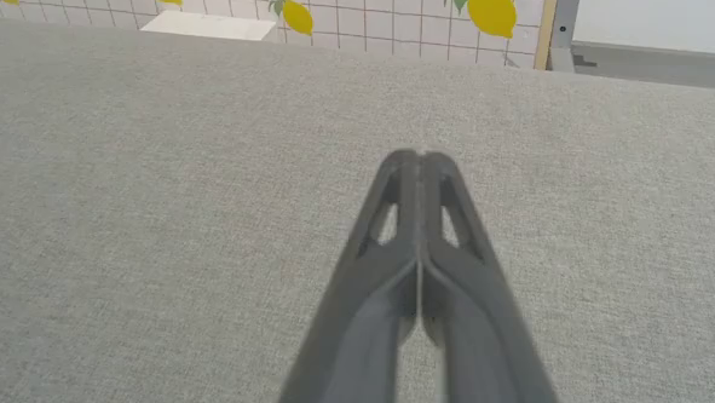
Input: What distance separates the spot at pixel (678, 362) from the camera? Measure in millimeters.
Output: 255
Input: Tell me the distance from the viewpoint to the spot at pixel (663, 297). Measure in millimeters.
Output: 278
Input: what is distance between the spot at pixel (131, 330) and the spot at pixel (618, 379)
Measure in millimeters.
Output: 204
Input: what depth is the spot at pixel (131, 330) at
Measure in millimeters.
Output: 267
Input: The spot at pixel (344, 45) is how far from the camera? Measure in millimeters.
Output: 930
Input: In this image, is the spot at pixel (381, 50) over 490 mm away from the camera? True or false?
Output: true
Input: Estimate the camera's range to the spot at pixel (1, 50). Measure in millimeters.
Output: 459
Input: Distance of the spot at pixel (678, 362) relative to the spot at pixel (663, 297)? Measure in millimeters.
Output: 34
